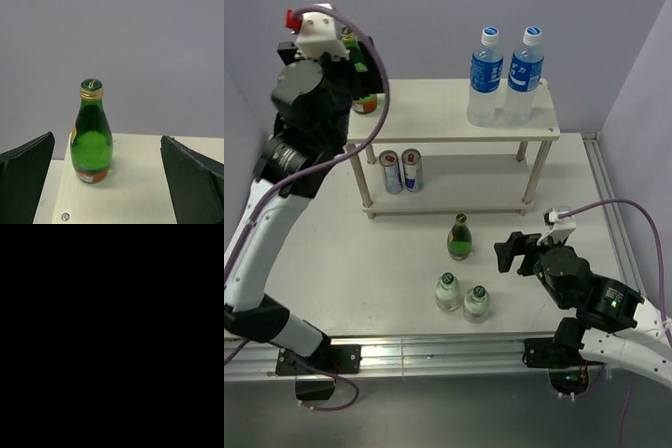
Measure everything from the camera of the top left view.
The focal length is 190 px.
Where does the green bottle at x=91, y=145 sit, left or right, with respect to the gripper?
left
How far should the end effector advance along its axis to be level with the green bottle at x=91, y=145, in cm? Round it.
about 6 cm
